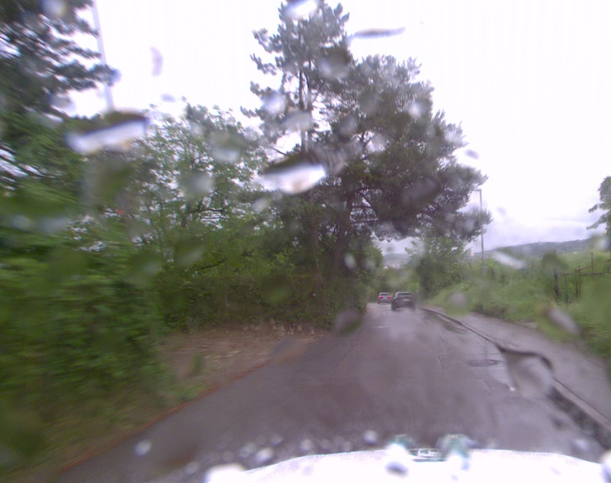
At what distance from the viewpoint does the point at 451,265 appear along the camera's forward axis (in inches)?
1590

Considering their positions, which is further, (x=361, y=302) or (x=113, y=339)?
(x=361, y=302)

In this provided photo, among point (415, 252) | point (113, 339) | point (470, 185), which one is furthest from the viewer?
point (415, 252)

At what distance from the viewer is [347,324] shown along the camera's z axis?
1889 cm

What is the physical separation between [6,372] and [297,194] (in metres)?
12.3

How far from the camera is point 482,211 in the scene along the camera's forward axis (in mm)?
17580

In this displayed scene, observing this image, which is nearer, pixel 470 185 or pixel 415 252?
pixel 470 185

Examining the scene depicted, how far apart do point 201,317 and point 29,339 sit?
11194mm

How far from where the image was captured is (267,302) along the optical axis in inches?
629

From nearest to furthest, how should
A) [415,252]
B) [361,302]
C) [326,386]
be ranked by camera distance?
[326,386]
[361,302]
[415,252]

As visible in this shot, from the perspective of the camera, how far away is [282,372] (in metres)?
8.05

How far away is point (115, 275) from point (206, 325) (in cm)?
986

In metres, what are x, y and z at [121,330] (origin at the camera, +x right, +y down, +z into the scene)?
(-2.04, 1.06, 5.87)

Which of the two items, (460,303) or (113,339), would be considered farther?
(460,303)

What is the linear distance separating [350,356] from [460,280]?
107ft

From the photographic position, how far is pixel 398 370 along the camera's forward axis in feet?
24.7

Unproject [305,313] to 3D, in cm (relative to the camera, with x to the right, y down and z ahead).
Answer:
(15, 247, 1557)

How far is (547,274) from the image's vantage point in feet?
55.1

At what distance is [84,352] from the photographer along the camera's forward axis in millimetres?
5327

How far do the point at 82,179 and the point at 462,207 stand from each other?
12.3 m

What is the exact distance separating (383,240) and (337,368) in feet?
46.9

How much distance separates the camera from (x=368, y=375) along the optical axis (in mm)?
7314

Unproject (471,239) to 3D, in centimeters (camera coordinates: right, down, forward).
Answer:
(693, -15, 1733)
